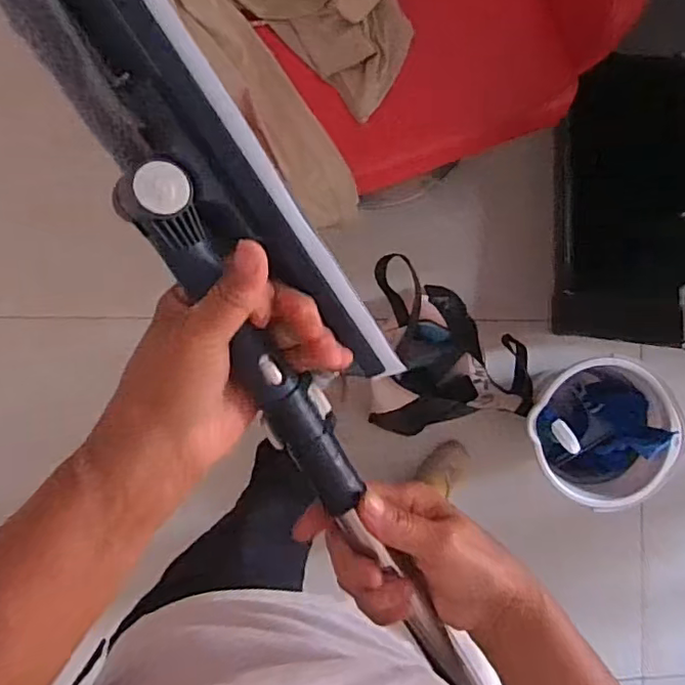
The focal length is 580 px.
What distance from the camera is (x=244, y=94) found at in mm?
774

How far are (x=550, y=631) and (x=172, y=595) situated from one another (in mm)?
401

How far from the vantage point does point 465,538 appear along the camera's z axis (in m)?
0.322

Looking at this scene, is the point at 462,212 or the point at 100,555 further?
the point at 462,212

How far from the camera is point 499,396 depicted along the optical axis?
1199 mm

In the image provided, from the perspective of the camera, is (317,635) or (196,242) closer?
(196,242)

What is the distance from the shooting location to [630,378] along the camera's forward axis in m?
1.064

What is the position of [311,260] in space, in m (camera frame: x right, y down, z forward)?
(-0.013, -0.041, 0.288)

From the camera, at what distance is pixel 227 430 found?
300 millimetres

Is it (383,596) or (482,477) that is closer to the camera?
(383,596)

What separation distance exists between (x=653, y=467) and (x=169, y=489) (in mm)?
961

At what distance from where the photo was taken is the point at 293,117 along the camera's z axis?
792 mm

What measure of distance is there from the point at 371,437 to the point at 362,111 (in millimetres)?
880

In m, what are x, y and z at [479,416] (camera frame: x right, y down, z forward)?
(0.322, 0.166, 1.306)

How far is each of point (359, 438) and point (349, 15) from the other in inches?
38.56

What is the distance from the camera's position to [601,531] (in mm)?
1271

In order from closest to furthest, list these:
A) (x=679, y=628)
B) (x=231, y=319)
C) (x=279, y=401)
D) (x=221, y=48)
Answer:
(x=231, y=319) → (x=279, y=401) → (x=221, y=48) → (x=679, y=628)

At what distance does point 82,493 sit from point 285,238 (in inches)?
5.57

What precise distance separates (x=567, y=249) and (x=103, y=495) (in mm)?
1071

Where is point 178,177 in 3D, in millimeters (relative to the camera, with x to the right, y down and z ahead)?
(-69, -73, 262)

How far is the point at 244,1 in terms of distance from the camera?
774 mm

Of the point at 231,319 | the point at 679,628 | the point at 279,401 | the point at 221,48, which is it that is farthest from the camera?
the point at 679,628

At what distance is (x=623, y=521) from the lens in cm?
124.8
